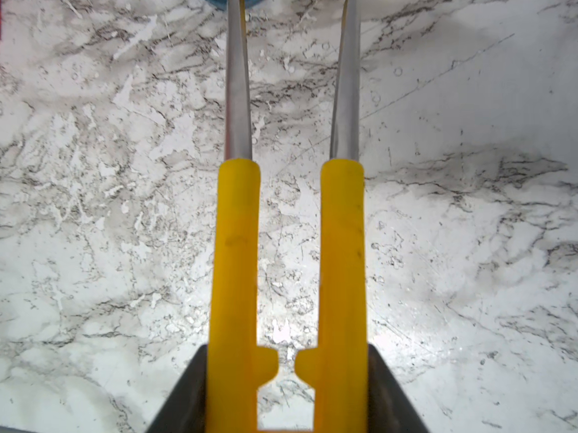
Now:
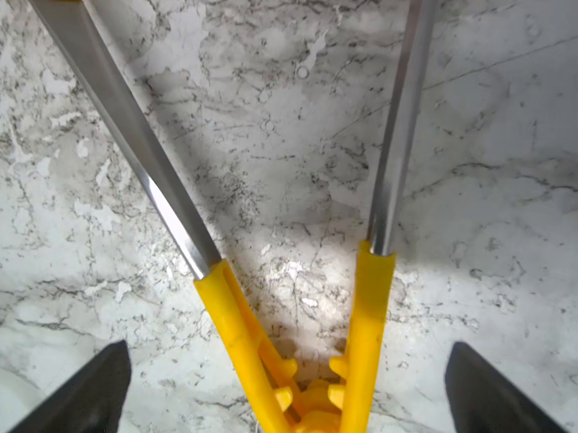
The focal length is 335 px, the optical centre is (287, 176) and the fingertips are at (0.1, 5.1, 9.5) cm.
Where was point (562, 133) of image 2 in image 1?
[404, 152]
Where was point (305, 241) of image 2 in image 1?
[269, 243]
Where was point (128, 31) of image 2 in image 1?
[149, 132]
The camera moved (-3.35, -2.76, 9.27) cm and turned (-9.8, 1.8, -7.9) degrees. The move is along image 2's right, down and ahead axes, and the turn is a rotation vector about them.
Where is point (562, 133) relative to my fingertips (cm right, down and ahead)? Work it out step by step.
In image 1: (404, 152)
Lens distortion: small
Corrected for the turn = (404, 152) rotated by (9.8, -1.8, 7.9) degrees = (401, 110)
Shift in x = 401 − 562 = -161 px
Pixels from centre = 401 − 287 = 114 px
Depth = (focal length × move right − pixels from centre × move ahead) / shift = (335 × (-3.35) − 114 × 9.27) / (-161) = (-1122.25 − 1056.78) / (-161) = -2179.03 / (-161) = 13.5 cm
Right of the camera = (x − centre x) × depth / focal length = (562 − 287) × 13.5 / 335 = 11.1 cm
Down from the camera = (y − centre y) × depth / focal length = (133 − 176) × 13.5 / 335 = -1.7 cm
From the fingertips = (right, down, depth) − fingertips = (11.1, -1.7, 13.5) − (0.1, 5.1, 9.5) = (11.0, -6.8, 4.0) cm
Between the fingers? no
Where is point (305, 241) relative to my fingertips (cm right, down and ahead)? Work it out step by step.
In image 1: (269, 243)
Lens distortion: small
Corrected for the turn = (269, 243) rotated by (9.8, -1.8, 7.9) degrees = (254, 181)
Shift in y = 181 − 241 = -60 px
Pixels from centre = 181 − 176 = 5 px
Depth = (focal length × move down − pixels from centre × move ahead) / shift = (335 × (-2.76) − 5 × 9.27) / (-60) = (-924.6 − 46.35) / (-60) = -970.95 / (-60) = 16.2 cm
Right of the camera ≈ 0.9 cm
Down from the camera ≈ 2.9 cm
From the fingertips = (right, down, depth) − fingertips = (0.9, 2.9, 16.2) − (0.1, 5.1, 9.5) = (0.8, -2.2, 6.7) cm
Between the fingers? no
